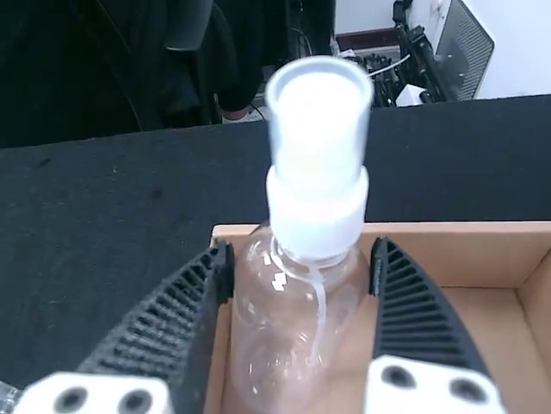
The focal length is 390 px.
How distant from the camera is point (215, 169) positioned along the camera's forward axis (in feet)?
0.973

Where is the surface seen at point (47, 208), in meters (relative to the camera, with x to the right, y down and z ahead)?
(-0.166, 0.004, 0.293)

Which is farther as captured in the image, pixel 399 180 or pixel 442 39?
pixel 442 39

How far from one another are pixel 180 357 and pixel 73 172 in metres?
0.271

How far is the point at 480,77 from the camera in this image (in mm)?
932

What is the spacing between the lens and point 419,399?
2.85 inches

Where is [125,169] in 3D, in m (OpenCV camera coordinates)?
(-0.115, -0.027, 0.309)

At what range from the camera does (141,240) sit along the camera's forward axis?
263 millimetres

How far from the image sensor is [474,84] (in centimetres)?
96.3

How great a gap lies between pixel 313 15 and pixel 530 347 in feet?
4.857

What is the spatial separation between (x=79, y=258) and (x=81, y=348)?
0.064 metres

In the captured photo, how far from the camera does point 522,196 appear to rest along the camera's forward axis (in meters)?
0.244

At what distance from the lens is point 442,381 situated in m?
0.076

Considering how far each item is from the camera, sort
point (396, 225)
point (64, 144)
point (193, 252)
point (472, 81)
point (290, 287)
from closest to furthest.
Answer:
point (290, 287) → point (396, 225) → point (193, 252) → point (64, 144) → point (472, 81)

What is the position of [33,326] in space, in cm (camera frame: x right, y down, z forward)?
(-14.1, 7.3, 23.2)

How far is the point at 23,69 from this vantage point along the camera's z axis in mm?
522

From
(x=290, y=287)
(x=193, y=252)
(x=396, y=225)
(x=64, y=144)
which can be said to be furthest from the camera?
(x=64, y=144)

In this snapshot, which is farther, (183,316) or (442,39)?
(442,39)

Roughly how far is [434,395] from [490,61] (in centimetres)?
101.7

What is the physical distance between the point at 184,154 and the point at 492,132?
0.754 feet

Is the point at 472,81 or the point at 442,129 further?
the point at 472,81

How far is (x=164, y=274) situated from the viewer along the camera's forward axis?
0.799 feet

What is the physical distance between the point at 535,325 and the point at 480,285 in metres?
0.030
